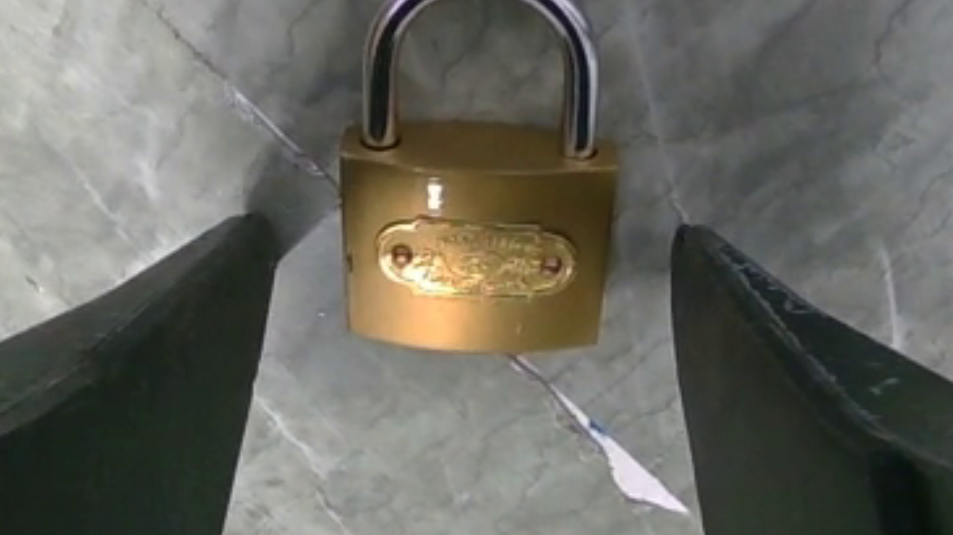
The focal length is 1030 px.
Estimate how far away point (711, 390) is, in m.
0.117
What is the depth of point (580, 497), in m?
0.179
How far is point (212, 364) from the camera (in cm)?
12.0
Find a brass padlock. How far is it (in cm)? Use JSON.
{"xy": [476, 246], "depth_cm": 13.7}
